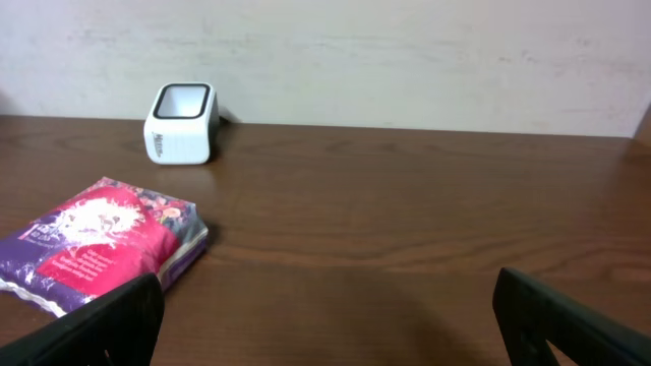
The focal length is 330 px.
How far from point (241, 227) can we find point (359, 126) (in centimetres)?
32.6

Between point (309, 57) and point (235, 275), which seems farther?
point (309, 57)

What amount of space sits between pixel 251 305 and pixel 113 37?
51.1 centimetres

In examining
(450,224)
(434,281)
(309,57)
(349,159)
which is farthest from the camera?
(309,57)

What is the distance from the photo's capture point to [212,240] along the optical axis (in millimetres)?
345

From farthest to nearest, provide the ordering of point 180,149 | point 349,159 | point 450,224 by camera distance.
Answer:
point 349,159 > point 180,149 > point 450,224

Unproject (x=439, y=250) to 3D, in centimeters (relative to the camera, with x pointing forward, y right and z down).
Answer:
(34.1, 12.2, 7.2)

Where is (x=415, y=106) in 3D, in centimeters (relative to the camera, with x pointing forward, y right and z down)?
(58.3, 16.4, -13.3)

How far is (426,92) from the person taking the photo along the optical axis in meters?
0.568

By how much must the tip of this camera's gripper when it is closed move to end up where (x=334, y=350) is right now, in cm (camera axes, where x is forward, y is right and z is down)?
(15.2, 0.9, 9.2)

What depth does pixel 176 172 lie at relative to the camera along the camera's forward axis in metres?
0.461

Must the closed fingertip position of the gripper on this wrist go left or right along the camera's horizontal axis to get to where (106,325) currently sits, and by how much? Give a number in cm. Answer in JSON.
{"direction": "left", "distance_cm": 4.6}

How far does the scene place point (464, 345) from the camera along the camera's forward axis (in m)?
0.253

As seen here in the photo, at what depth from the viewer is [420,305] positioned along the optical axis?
28.3 centimetres

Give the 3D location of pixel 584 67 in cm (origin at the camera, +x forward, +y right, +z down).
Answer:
(53.7, 43.0, -18.7)

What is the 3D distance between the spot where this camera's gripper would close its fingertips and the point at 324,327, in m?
0.187

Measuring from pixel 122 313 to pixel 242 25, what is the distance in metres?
0.530

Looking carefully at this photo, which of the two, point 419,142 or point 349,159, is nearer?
point 349,159

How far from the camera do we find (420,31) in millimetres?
516

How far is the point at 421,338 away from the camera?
0.843 ft

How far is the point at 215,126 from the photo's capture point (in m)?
0.525

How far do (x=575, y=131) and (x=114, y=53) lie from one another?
2.695ft

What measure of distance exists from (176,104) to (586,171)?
0.619 metres

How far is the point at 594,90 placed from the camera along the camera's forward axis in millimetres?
557

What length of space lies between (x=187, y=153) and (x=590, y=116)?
2.234 ft

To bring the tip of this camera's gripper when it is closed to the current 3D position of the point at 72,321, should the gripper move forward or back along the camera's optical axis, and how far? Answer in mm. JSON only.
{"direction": "back", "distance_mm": 28}

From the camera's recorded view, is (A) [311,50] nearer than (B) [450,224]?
No
